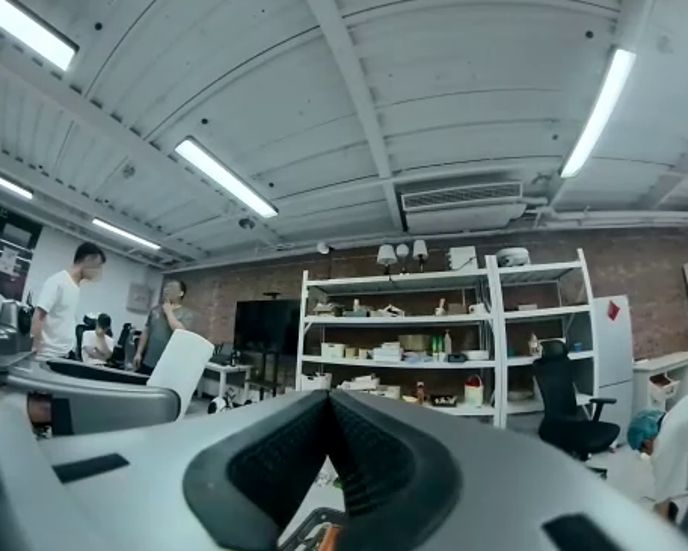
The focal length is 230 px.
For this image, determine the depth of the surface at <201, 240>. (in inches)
I'd estimate 158.2in.

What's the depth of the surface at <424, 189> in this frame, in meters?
Depth: 2.467m.

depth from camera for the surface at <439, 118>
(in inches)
It's about 63.8in away.

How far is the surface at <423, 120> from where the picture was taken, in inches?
Maybe 65.1in.

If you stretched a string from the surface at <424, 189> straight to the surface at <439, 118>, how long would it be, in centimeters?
Roughly 91.1cm in a straight line.

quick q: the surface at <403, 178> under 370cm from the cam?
Yes

